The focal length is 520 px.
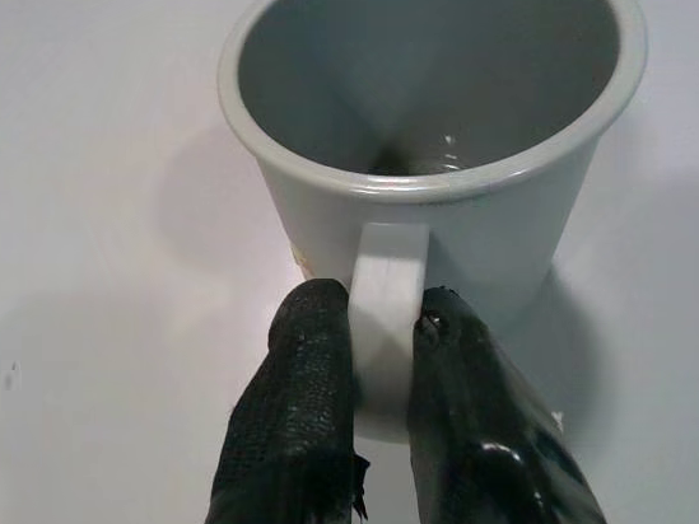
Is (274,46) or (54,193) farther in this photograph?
(54,193)

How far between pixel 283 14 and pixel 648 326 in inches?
5.40

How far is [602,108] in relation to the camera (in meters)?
0.085

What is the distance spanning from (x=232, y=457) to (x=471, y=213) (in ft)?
0.174

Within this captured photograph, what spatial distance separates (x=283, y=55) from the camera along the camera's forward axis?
12.4 cm

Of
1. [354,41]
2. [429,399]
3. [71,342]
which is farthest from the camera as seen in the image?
[71,342]

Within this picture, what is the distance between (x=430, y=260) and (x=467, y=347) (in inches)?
1.12

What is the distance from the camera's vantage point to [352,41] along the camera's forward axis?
0.136 metres

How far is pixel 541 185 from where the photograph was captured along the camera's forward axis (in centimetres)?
8.7

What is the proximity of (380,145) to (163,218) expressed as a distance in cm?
9.6

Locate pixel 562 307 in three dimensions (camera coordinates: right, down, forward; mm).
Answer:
(68, 15, 167)

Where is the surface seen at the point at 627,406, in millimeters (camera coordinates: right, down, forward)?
(79, 41, 149)

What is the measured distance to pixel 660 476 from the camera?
5.48 inches

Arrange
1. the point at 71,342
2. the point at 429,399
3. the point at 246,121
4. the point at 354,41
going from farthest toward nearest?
the point at 71,342 → the point at 354,41 → the point at 246,121 → the point at 429,399

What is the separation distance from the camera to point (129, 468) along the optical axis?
160 mm

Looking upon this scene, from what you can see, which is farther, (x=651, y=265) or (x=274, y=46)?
(x=651, y=265)

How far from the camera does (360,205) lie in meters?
0.086

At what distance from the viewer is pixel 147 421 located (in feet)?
0.549

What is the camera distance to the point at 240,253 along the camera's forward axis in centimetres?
19.5

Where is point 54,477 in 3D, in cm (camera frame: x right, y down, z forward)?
(-9.6, 7.0, 16.3)

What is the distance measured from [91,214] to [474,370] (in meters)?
0.202

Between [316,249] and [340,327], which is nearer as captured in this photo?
[340,327]

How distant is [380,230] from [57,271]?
0.564 ft
